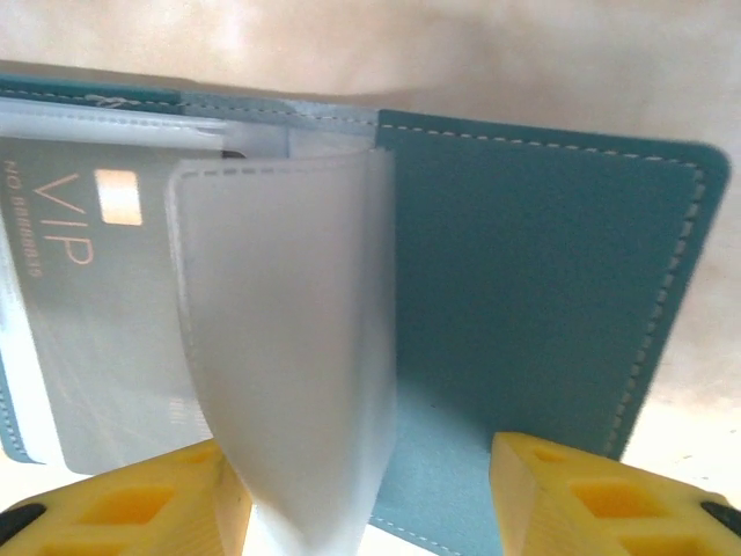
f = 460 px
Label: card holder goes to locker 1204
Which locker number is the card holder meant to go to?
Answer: Locker 1204
If I'm looking through this camera, how far away is the bare teal inner cover at [533, 290], in mm? A rough figure will do.
Answer: Depth: 84 mm.
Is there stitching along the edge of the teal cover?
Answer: Yes, light-colored stitching
vertical gripper-frame offset to the bare teal inner cover at [533, 290], in mm? A rough figure will do.
Answer: 35 mm up in the tool frame.
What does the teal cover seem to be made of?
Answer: Leather or faux leather
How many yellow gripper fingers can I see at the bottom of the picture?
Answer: There are two yellow gripper fingers.
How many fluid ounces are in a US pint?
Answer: A US pint has 16 US fluid ounces.
Estimate how far the bare teal inner cover at [533, 290] sits to the left or right of the gripper tips. I need it in mm. A rough figure will do.
Answer: 29 mm to the right, approximately.
